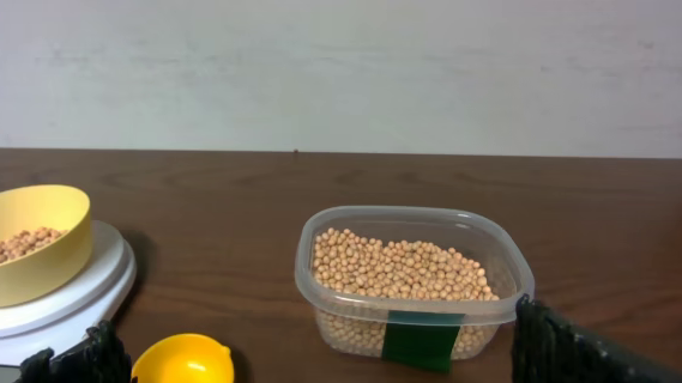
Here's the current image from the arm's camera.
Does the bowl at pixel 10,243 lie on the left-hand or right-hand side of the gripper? left
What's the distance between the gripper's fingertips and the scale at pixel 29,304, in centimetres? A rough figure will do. 28 cm
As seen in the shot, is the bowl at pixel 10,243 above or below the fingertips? above
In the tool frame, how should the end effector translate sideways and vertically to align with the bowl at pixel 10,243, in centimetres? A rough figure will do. left: 26 cm, down: 9 cm
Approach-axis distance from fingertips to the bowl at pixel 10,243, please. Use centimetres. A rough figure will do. 22 cm
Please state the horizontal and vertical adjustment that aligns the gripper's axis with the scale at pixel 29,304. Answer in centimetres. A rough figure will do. left: 21 cm, down: 11 cm
